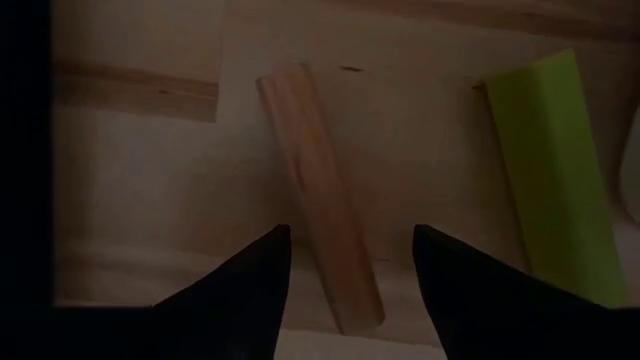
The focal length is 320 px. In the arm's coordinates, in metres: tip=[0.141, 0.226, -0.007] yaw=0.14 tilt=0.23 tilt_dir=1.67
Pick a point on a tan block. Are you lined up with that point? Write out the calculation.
Tan block: at (320, 195)
Spot straight below the gripper: (352, 239)
Error right in the picture ≈ -0.011 m
Error up in the picture ≈ 0.015 m
Picture right, in the arm's axes = (cos(yaw), sin(yaw)) = (cos(0.14), sin(0.14)) = (0.990, 0.140)
Picture up, in the arm's axes = (-sin(yaw), cos(yaw)) = (-0.140, 0.990)
Move = error right * picture right + error up * picture up = -0.011 * (0.990, 0.140) + 0.015 * (-0.140, 0.990) = (-0.013, 0.013) m
Goal = tip + move = (0.141, 0.226) + (-0.013, 0.013) = (0.128, 0.239) m
Length of the move = sqrt((-0.013)^2 + 0.013^2) = 0.018 m
Lined up (within 0.02 m)? 0.018 < 0.02, so yes
